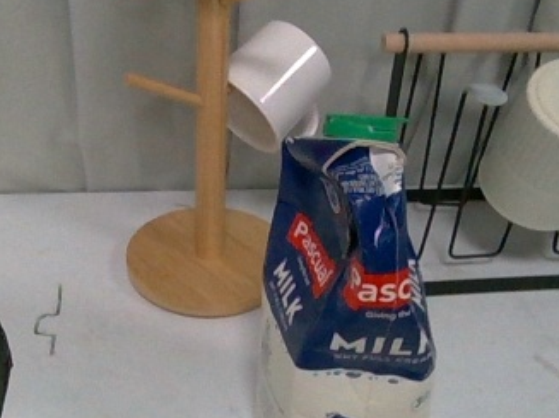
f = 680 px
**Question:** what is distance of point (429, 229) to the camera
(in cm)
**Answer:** 58.0 centimeters.

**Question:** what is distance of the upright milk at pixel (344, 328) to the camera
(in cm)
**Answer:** 29.0 centimeters.

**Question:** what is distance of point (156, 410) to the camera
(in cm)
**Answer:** 40.6 centimeters.

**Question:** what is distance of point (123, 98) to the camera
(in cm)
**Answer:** 52.9 centimeters.

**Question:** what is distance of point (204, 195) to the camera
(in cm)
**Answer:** 47.9 centimeters.

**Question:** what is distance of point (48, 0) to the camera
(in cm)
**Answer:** 47.7 centimeters.

